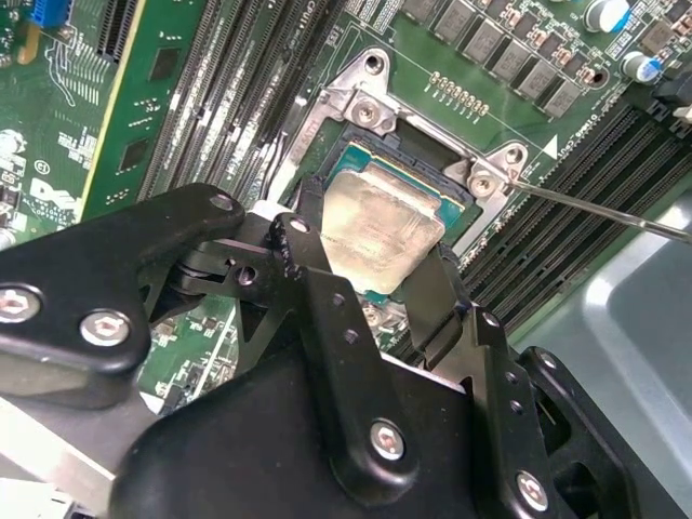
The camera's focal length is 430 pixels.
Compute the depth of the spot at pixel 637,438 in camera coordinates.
5.2 inches or so.
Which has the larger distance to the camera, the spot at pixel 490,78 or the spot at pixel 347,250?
The spot at pixel 347,250, by depth.
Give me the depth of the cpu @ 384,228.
It's 5.7 inches away.
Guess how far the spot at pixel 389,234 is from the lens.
Roughly 5.8 inches from the viewpoint.
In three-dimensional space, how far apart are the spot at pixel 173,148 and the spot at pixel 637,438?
Straight line: 6.9 inches.
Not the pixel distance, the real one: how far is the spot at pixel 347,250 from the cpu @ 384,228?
I get 0.6 inches.
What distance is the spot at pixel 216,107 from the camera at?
Depth: 5.3 inches.
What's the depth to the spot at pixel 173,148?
The spot at pixel 173,148 sits about 5.6 inches away.
